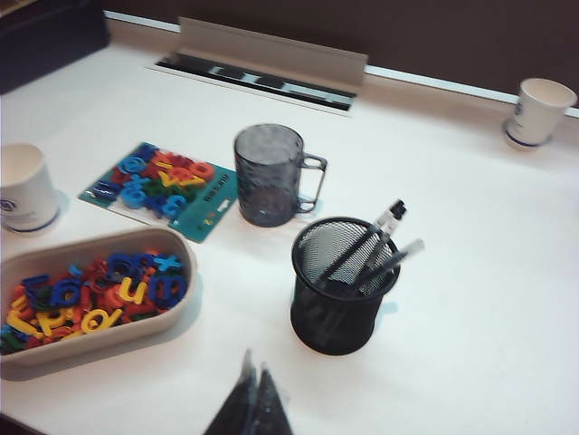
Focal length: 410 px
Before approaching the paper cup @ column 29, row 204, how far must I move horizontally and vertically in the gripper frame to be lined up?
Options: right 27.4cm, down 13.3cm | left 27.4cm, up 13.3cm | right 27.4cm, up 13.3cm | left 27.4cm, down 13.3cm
left 27.4cm, down 13.3cm
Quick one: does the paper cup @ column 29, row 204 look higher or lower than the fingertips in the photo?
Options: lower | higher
higher
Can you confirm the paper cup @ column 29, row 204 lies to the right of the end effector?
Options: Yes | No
No
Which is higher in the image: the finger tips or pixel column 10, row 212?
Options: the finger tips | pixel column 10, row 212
pixel column 10, row 212
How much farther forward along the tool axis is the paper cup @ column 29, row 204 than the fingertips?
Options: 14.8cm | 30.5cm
30.5cm
